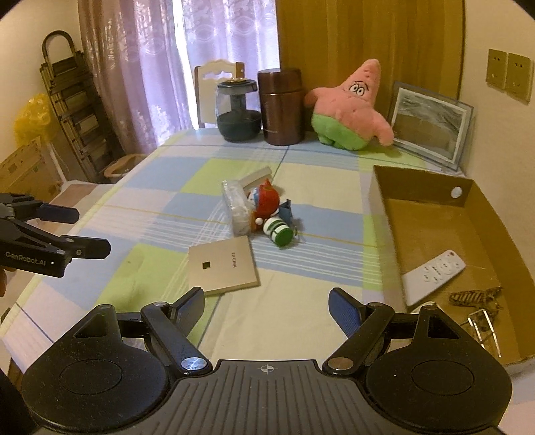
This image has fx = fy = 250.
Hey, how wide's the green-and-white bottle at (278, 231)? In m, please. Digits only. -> 0.03
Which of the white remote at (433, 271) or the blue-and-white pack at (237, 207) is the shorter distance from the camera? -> white remote
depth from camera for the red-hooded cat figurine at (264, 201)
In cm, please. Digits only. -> 34
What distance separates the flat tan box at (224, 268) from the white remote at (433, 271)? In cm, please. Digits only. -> 27
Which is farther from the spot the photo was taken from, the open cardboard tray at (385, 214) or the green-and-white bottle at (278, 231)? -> green-and-white bottle
